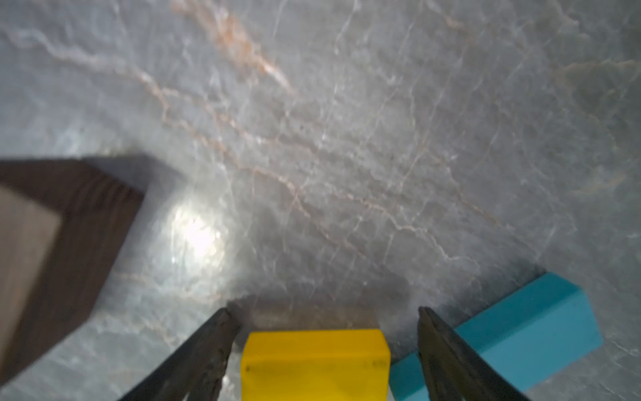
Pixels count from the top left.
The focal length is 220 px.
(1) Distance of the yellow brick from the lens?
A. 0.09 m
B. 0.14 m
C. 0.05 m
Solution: A
